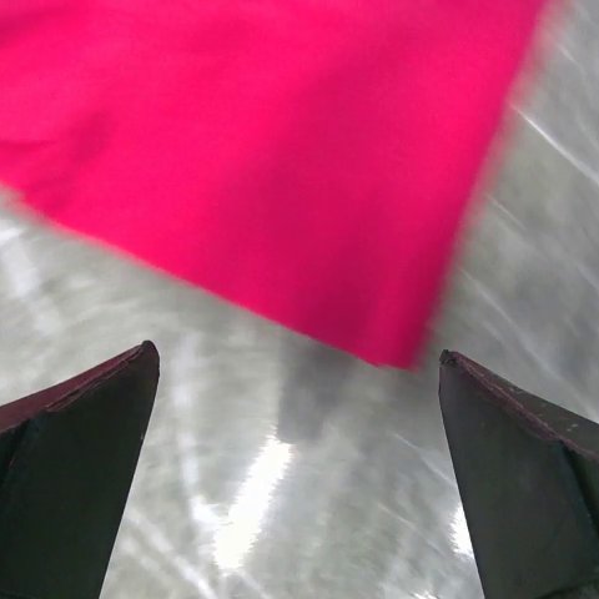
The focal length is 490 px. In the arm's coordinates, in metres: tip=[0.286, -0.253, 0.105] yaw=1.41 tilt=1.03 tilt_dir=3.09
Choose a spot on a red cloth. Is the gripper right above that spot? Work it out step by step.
Red cloth: at (281, 152)
Where the gripper would land: (340, 365)
Offset right in the image: about -0.030 m
Offset up in the image: about 0.108 m
Image right, in the arm's axes = (cos(yaw), sin(yaw)) = (cos(1.41), sin(1.41)) = (0.160, 0.987)
Image up, in the arm's axes = (-sin(yaw), cos(yaw)) = (-0.987, 0.160)
Move = offset right * image right + offset up * image up = -0.030 * (0.160, 0.987) + 0.108 * (-0.987, 0.160) = (-0.111, -0.012) m
Goal = tip + move = (0.286, -0.253) + (-0.111, -0.012) = (0.175, -0.265) m
Distance to move = sqrt((-0.111)^2 + (-0.012)^2) = 0.112 m
Lined up (within 0.02 m)? 0.112 >= 0.02, so no
